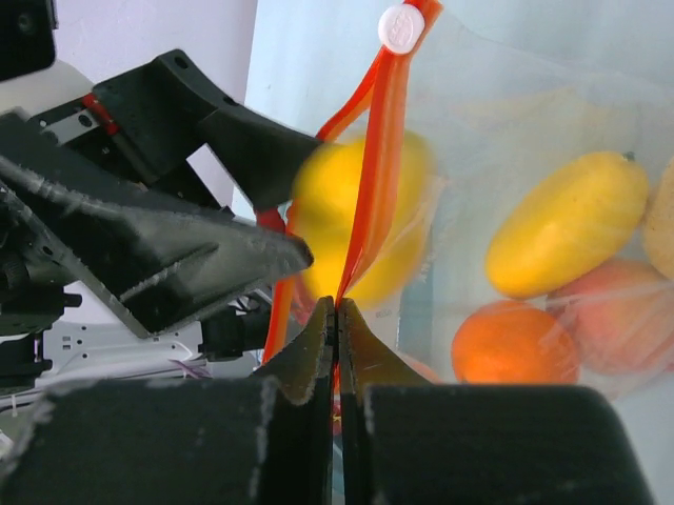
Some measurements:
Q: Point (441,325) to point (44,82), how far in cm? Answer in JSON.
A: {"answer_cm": 35.3}
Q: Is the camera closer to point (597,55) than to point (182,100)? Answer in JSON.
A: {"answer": false}
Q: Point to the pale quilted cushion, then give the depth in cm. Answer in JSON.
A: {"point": null, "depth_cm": null}
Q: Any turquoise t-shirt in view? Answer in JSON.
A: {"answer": false}
